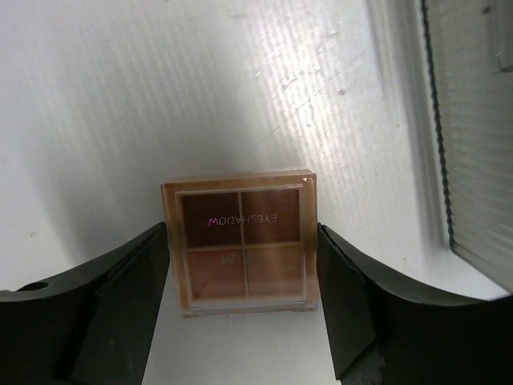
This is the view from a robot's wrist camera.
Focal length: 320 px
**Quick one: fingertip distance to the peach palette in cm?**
Distance from the claw tips to the peach palette is estimated at 0.7 cm.

